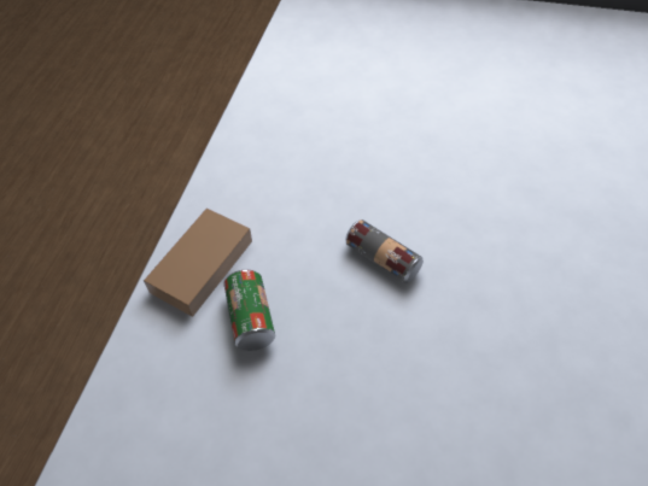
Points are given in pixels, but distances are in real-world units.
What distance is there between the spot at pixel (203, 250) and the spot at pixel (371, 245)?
roughly 29.2 cm

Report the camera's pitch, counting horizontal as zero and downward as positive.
roughly 54 deg

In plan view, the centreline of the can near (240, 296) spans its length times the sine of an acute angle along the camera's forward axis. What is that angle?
roughly 75 deg

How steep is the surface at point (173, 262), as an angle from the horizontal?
roughly 0 deg

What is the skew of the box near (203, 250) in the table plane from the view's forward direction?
roughly 29 deg

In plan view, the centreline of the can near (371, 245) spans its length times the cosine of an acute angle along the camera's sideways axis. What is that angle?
roughly 40 deg

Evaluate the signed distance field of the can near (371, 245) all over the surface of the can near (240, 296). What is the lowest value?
roughly 16.5 cm

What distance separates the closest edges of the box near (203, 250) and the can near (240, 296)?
roughly 2.5 cm

